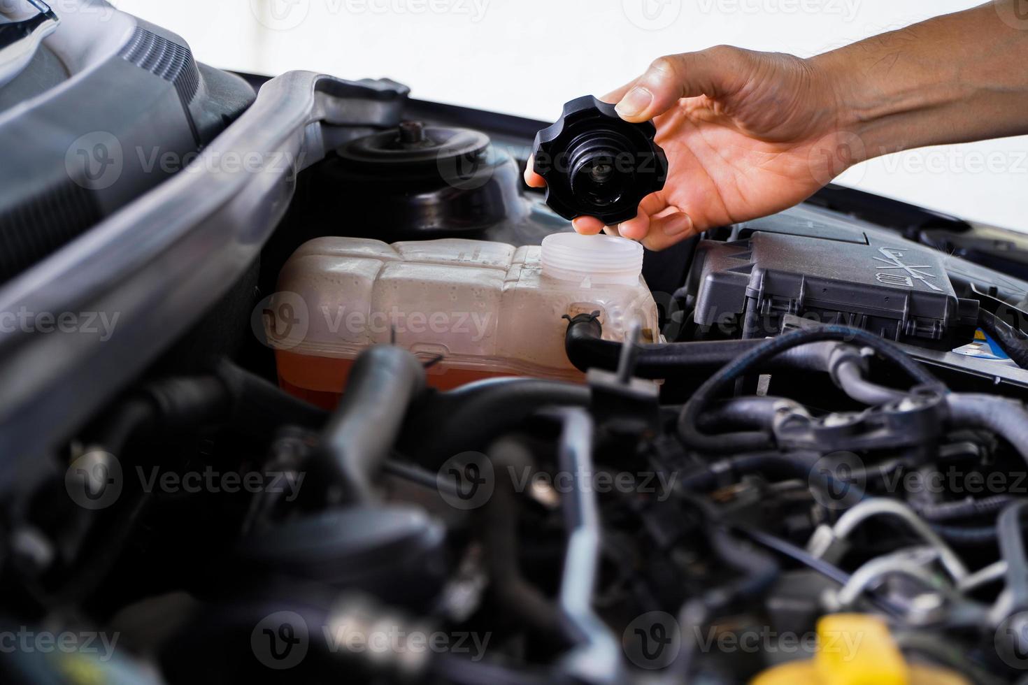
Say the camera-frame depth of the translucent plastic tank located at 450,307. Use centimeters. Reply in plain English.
Roughly 67.7 centimeters from the viewpoint.
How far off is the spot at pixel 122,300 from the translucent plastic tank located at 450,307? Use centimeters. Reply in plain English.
Around 28.2 centimeters.
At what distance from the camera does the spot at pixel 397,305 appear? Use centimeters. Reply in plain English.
Around 67.6 centimeters.
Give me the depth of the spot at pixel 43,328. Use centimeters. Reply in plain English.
It's about 39.3 centimeters away.
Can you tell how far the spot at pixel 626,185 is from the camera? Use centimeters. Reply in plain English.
I'd say 71.5 centimeters.
